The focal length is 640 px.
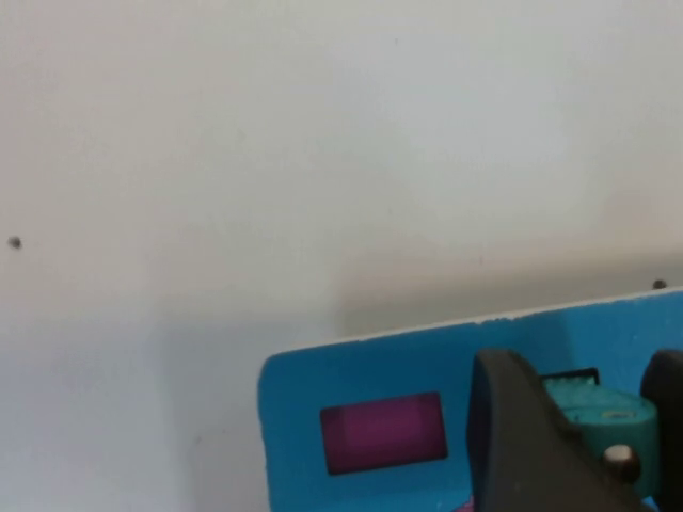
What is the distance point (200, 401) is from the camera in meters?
0.163

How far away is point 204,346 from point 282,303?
2.2 centimetres

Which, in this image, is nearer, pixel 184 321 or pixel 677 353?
pixel 677 353

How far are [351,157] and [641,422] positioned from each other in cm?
9.4

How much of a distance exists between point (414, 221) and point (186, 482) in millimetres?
87

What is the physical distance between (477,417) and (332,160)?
77 millimetres

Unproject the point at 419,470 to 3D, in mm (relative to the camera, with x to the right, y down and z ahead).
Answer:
(17, 40, 127)

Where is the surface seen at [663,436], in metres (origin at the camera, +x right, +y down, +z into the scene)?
(0.054, 0.029, 0.108)

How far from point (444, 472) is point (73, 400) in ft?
0.308

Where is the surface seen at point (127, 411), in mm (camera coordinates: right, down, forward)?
(-52, 37, 163)

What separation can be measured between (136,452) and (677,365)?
12.3 centimetres

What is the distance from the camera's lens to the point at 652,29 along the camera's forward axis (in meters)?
0.165

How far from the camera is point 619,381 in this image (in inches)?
4.83

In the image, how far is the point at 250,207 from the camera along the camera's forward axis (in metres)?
0.164

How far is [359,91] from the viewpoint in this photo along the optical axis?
0.164 meters

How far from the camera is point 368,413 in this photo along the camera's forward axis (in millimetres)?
129

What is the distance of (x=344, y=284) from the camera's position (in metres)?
0.165

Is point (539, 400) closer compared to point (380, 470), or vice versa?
point (539, 400)

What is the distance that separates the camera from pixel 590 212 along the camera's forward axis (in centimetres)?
16.5

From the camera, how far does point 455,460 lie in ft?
0.408

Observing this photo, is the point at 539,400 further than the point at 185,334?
No
